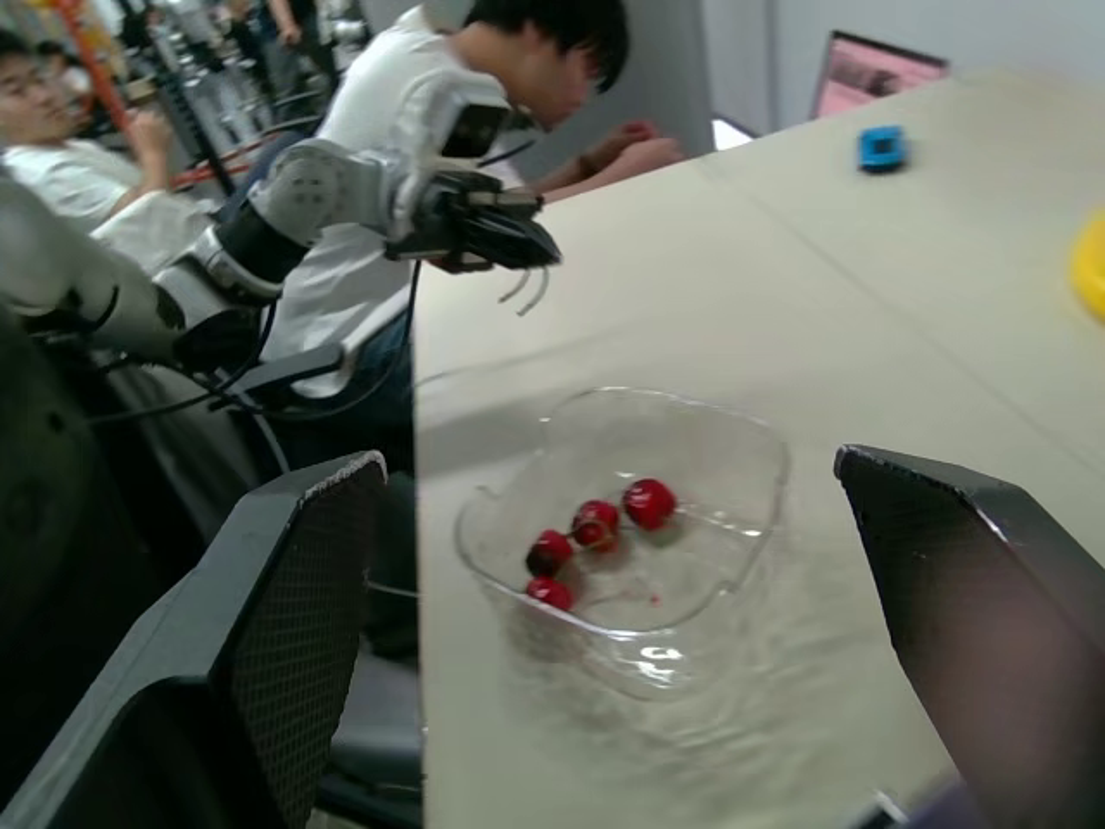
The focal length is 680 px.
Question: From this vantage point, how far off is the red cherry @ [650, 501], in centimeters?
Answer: The camera is 40.4 cm from the red cherry @ [650, 501].

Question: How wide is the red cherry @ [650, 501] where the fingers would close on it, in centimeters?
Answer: The red cherry @ [650, 501]: about 3.1 cm.

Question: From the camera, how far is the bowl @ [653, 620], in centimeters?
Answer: About 36.1 cm.

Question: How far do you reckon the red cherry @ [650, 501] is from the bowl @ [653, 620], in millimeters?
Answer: It comes to 73 mm.

